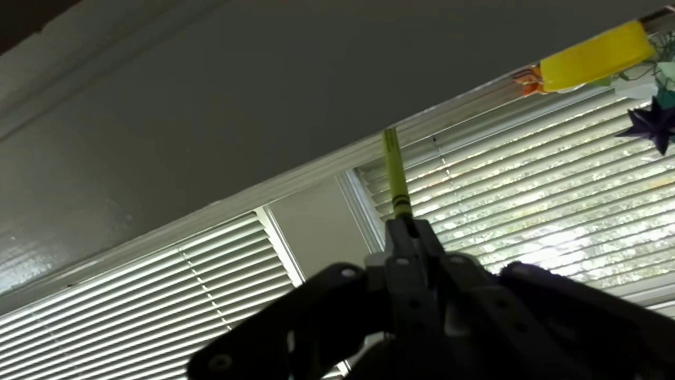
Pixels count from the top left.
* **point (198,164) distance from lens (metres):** 0.153
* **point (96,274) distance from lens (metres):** 0.726
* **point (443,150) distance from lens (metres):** 0.596
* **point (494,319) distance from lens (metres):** 0.092
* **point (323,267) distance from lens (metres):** 0.649
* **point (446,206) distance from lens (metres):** 0.624
